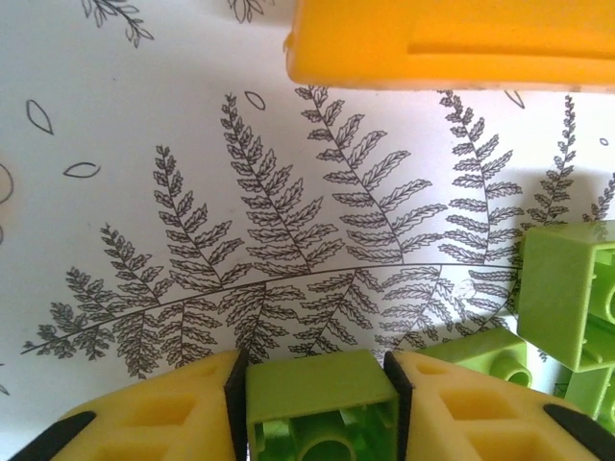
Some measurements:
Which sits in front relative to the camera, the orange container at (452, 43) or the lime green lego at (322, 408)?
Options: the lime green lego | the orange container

the orange container

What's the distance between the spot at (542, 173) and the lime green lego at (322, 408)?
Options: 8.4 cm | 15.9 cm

8.4 cm

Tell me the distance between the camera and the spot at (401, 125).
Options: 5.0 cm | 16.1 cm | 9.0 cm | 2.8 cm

9.0 cm

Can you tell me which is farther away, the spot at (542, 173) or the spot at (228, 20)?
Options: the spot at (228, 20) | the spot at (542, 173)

the spot at (542, 173)

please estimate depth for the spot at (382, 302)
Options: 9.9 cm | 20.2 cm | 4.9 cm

9.9 cm

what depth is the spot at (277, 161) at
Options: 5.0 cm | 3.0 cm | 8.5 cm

8.5 cm

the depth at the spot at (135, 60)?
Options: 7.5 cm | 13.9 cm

7.5 cm

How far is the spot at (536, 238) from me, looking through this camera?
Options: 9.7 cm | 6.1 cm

9.7 cm

